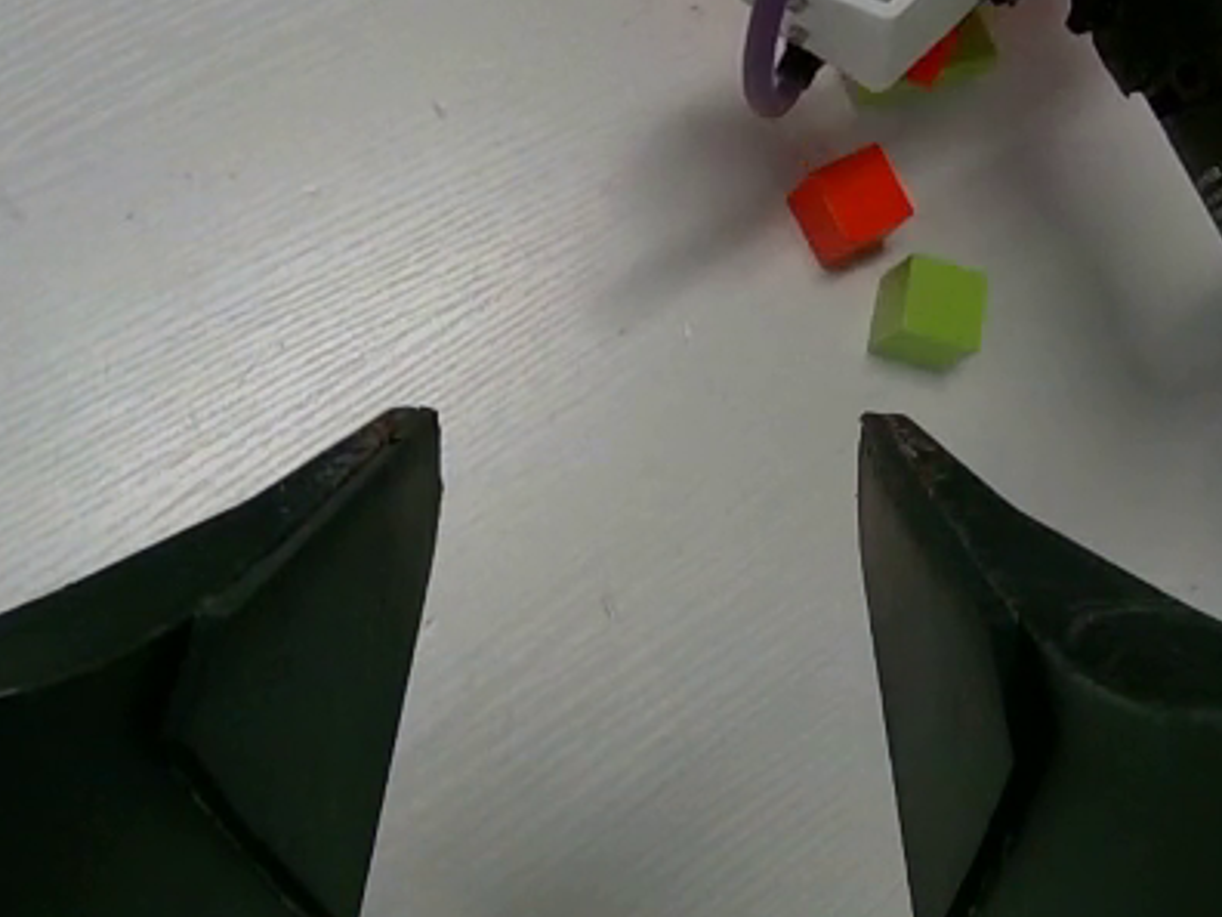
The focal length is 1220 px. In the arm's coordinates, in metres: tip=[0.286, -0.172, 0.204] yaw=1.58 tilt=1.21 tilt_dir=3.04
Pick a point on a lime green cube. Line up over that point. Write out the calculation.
Lime green cube: at (933, 297)
Where the gripper would land: (475, 574)
Offset right in the image ≈ 0.127 m
Offset up in the image ≈ 0.081 m
Image right, in the arm's axes = (cos(yaw), sin(yaw)) = (cos(1.58), sin(1.58)) = (-0.009, 1.000)
Image up, in the arm's axes = (-sin(yaw), cos(yaw)) = (-1.000, -0.009)
Move = offset right * image right + offset up * image up = 0.127 * (-0.009, 1.000) + 0.081 * (-1.000, -0.009) = (-0.082, 0.126) m
New position = tip + move = (0.286, -0.172) + (-0.082, 0.126) = (0.204, -0.046) m
Length of the move = sqrt((-0.082)^2 + 0.126^2) = 0.150 m
Lined up before the move (within 0.02 m)? 0.150 >= 0.02, so no
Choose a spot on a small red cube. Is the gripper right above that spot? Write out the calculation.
Small red cube: at (850, 205)
Where the gripper would land: (475, 574)
Offset right in the image ≈ 0.101 m
Offset up in the image ≈ 0.106 m
Image right, in the arm's axes = (cos(yaw), sin(yaw)) = (cos(1.58), sin(1.58)) = (-0.009, 1.000)
Image up, in the arm's axes = (-sin(yaw), cos(yaw)) = (-1.000, -0.009)
Move = offset right * image right + offset up * image up = 0.101 * (-0.009, 1.000) + 0.106 * (-1.000, -0.009) = (-0.107, 0.100) m
New position = tip + move = (0.286, -0.172) + (-0.107, 0.100) = (0.179, -0.072) m
Length of the move = sqrt((-0.107)^2 + 0.100^2) = 0.146 m
Lined up (within 0.02 m)? 0.146 >= 0.02, so no
